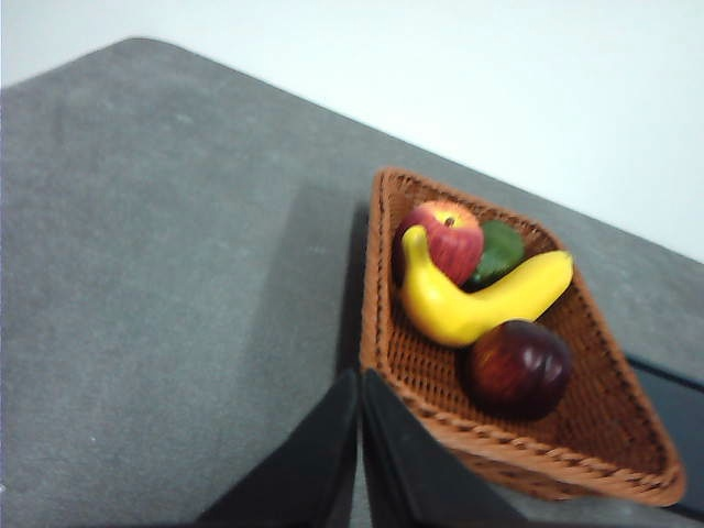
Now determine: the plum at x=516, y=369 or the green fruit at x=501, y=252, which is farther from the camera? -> The green fruit
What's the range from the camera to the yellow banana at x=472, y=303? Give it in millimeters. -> 344mm
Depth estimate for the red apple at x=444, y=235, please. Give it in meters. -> 0.370m
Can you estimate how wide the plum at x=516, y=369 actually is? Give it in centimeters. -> 6.7cm
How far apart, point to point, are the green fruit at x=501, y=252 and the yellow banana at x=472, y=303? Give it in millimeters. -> 90mm
